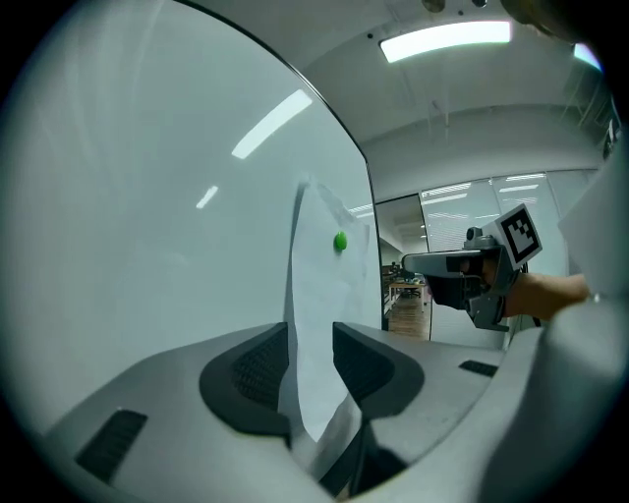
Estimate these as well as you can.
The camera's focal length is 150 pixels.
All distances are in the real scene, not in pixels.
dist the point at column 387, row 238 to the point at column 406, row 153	5.0 ft
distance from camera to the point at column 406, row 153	6.5 ft
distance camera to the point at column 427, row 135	5.6 ft
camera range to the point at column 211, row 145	0.3 ft
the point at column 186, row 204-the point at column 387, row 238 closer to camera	the point at column 186, row 204
